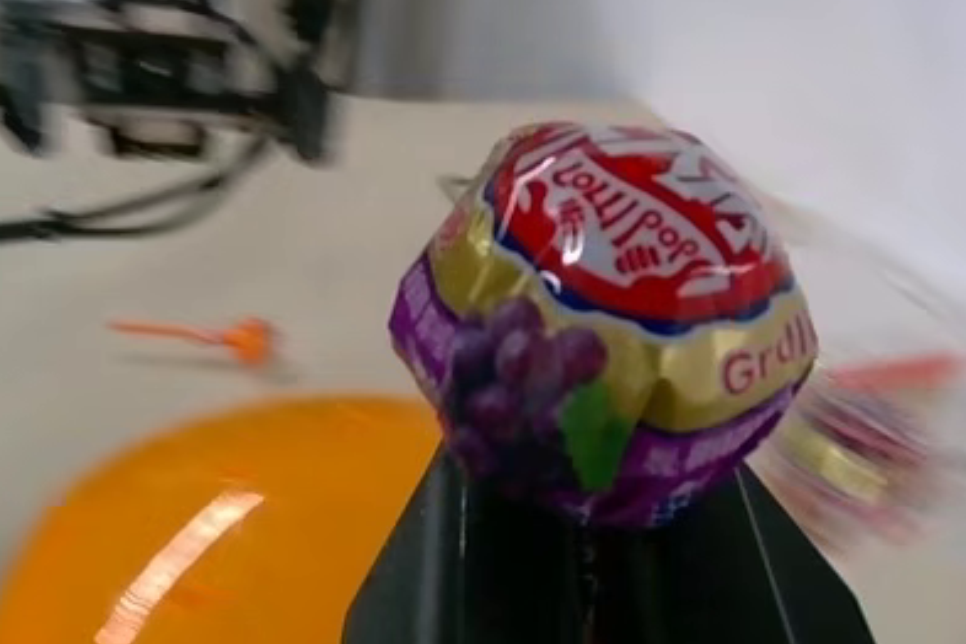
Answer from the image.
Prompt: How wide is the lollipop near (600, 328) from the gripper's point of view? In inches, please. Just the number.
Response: 1.1

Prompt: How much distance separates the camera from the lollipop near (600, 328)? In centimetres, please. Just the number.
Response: 6.2

